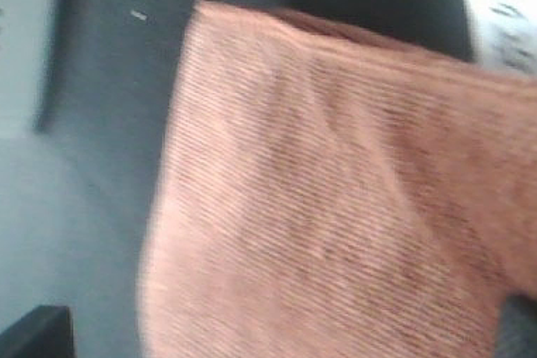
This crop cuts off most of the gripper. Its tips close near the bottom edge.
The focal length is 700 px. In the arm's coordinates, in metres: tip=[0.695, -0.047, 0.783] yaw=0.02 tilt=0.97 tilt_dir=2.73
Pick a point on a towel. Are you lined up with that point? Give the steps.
Towel: at (379, 281)
Spot straight below the gripper: (400, 328)
Gap right in the image ≈ -0.005 m
Gap up in the image ≈ 0.008 m
Image right, in the arm's axes = (cos(yaw), sin(yaw)) = (cos(0.02), sin(0.02)) = (1.000, 0.020)
Image up, in the arm's axes = (-sin(yaw), cos(yaw)) = (-0.020, 1.000)
Move = gap right * image right + gap up * image up = -0.005 * (1.000, 0.020) + 0.008 * (-0.020, 1.000) = (-0.005, 0.008) m
Goal = tip + move = (0.695, -0.047) + (-0.005, 0.008) = (0.690, -0.039) m
Length of the move = sqrt((-0.005)^2 + 0.008^2) = 0.009 m
Lined up (within 0.02 m)? 0.009 < 0.02, so yes
